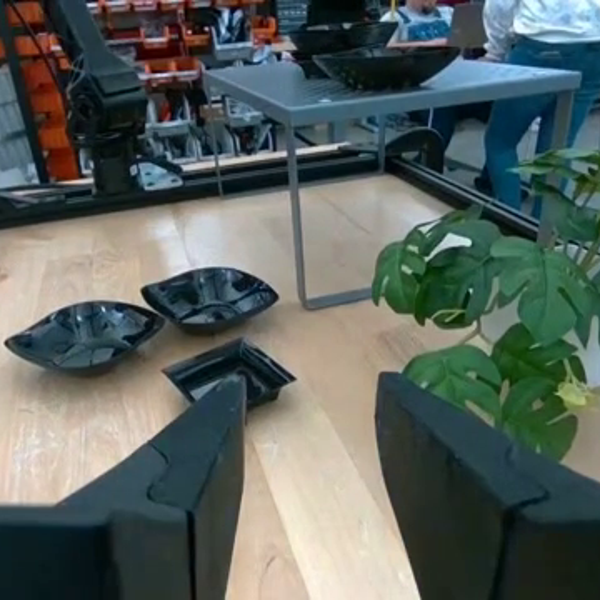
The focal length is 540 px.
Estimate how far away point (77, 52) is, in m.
0.614
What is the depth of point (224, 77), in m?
0.540
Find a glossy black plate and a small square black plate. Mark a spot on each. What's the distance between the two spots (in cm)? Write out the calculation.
Glossy black plate: at (90, 334), depth: about 38.1 cm
Small square black plate: at (239, 359), depth: about 35.8 cm
Offset across the image: about 10.7 cm
Depth offset = 38.1 - 35.8 = 2.3 cm
Total distance = sqrt(offset across the image^2 + depth offset^2) = sqrt(10.7^2 + 2.3^2) = 10.9 cm
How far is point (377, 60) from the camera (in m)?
0.378
